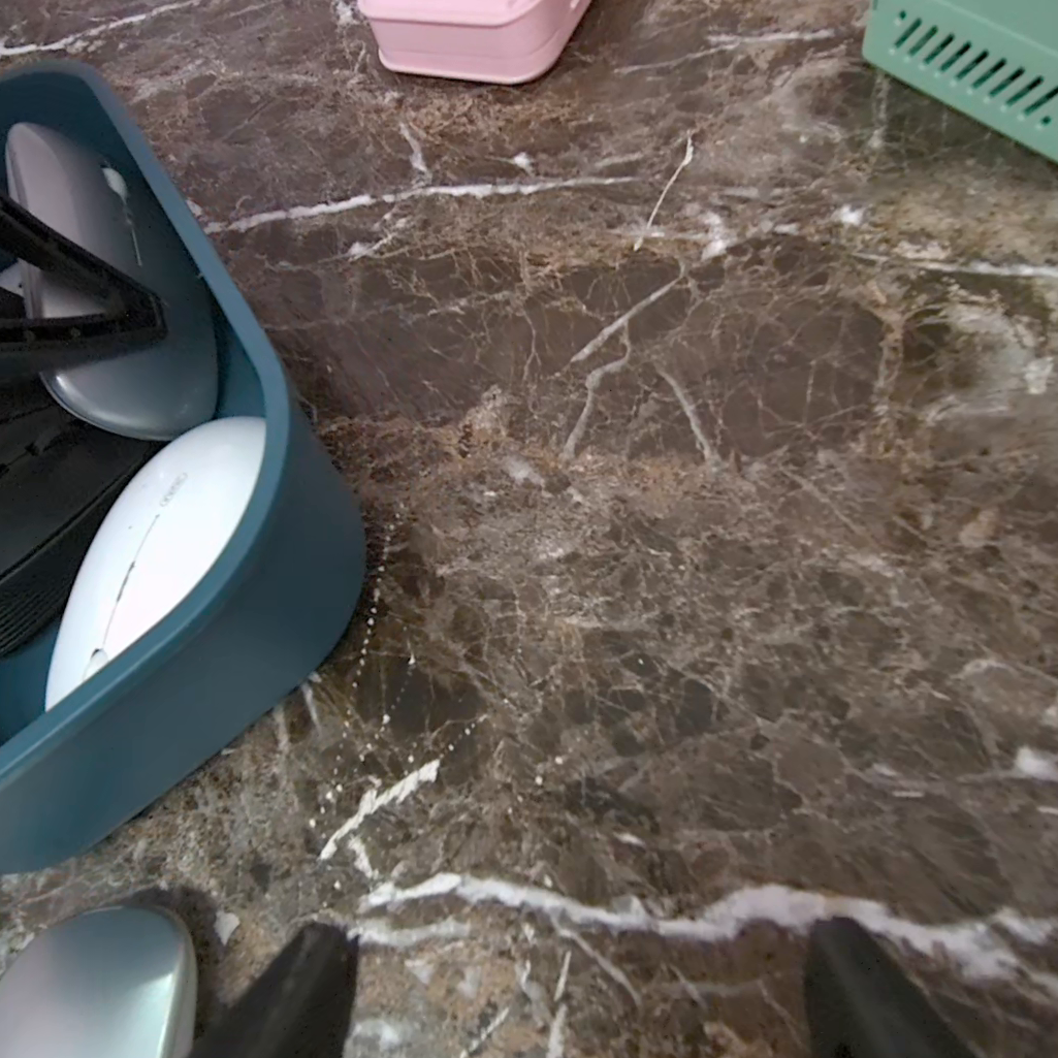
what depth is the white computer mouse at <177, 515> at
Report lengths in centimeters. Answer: approx. 19.4 cm
